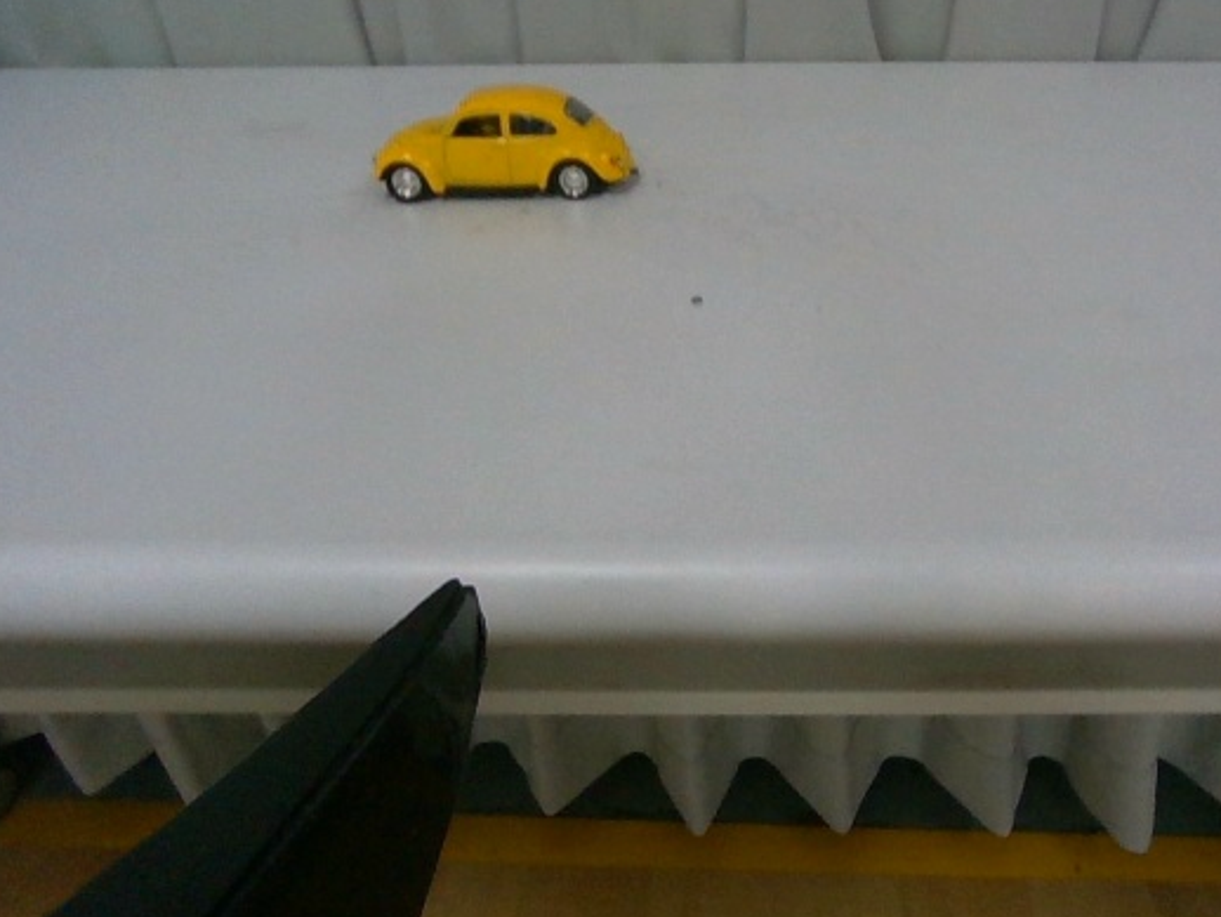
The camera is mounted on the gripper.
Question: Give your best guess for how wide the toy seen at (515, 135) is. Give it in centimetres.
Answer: 4.9 cm

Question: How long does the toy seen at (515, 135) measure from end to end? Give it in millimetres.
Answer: 119 mm

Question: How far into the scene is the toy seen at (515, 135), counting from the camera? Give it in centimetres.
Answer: 45.6 cm

